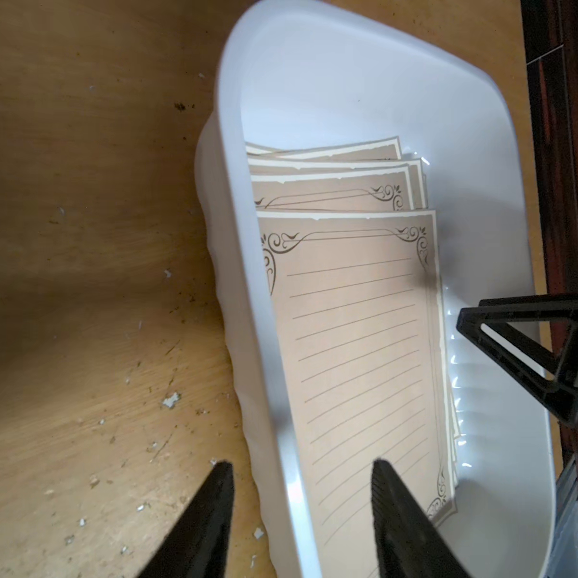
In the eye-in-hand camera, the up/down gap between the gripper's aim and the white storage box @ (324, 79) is 10.3 centimeters up.
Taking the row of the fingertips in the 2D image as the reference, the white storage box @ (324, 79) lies above it.
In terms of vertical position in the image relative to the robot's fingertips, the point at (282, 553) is further down.
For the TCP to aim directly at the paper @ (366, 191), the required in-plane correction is 5.1 centimeters right and 4.4 centimeters up.
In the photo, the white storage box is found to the right of the gripper.
